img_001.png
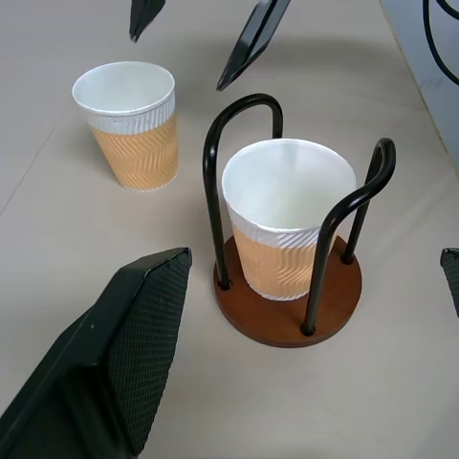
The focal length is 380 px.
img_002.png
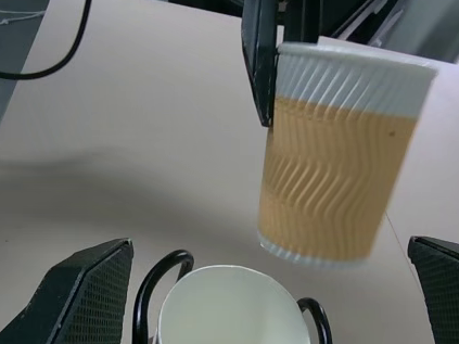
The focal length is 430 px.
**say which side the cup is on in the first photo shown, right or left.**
left

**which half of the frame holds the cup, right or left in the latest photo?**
right

